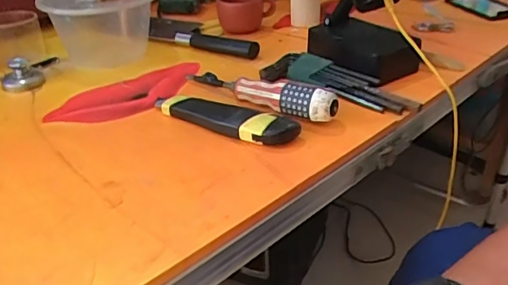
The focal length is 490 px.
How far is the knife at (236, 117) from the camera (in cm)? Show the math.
Edge pixels: (154, 104), (298, 135)
Actual size across the line of sight ≈ 14.0 cm
Size in the image = √((298 - 154)² + (135 - 104)²) = 147 px
Distance = focal length · actual size / size in the image = 490 · 14.0 / 147 = 46.7 cm
